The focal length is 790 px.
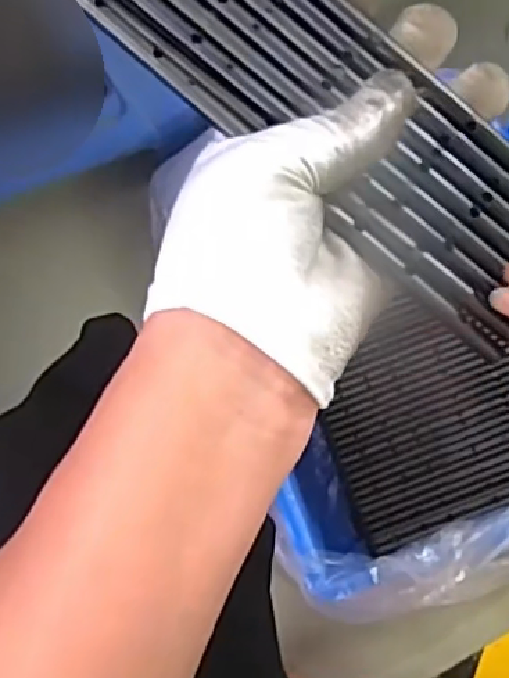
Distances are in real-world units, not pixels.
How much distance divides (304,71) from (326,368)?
4.13 inches

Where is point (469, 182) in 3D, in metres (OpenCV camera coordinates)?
(0.077, -0.056, 0.279)

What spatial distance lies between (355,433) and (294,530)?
104 millimetres

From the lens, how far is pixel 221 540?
25.3cm

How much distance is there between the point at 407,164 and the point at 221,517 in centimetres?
13.8

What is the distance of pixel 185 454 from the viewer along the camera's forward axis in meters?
0.240

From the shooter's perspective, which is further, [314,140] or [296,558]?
[296,558]

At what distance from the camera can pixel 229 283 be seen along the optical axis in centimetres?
24.1

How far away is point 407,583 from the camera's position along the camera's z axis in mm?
636

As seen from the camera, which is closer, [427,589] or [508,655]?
[427,589]

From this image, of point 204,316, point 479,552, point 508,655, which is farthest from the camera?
point 508,655

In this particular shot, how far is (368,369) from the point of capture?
70.1cm

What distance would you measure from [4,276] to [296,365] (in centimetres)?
67.4

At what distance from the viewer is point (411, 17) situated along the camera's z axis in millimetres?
275

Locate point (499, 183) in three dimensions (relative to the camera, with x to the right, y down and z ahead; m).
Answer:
(0.089, -0.056, 0.280)

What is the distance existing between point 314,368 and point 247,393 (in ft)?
0.074

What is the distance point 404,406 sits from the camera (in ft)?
2.265

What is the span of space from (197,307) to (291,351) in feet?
0.105

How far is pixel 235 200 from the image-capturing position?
0.805 feet

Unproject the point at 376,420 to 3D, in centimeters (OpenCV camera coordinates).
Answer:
(11.0, 7.4, 69.4)

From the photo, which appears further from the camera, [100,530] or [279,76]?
[279,76]

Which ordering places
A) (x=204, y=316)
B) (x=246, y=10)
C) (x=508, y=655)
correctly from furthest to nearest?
(x=508, y=655), (x=246, y=10), (x=204, y=316)

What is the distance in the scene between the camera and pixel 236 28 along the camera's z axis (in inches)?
10.87
